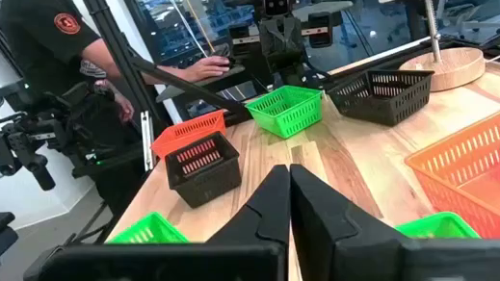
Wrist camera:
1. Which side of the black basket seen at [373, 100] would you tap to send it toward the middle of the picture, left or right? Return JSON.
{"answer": "right"}
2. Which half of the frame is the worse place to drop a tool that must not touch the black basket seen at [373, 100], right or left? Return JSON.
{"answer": "right"}
